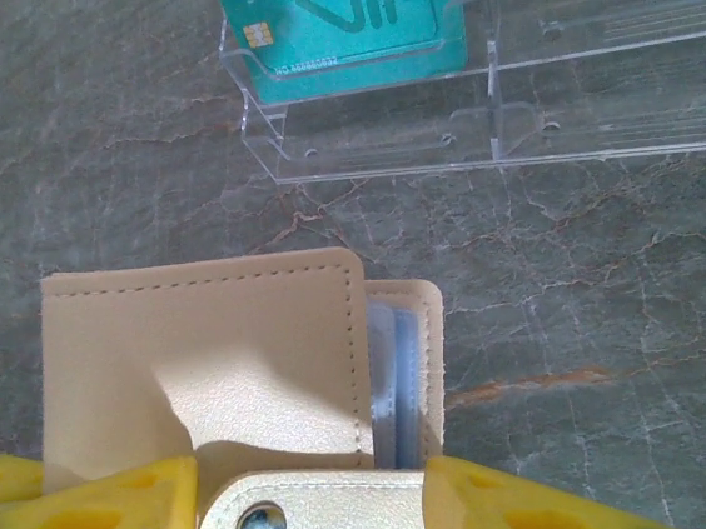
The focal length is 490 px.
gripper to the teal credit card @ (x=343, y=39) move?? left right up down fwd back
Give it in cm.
right: 1.2; up: 7.9; forward: 13.5
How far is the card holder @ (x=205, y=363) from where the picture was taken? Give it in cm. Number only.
9.1
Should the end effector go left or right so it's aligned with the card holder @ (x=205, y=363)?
left
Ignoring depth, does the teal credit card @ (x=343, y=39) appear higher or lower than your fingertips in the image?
higher
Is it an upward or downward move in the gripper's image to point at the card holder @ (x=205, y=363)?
up
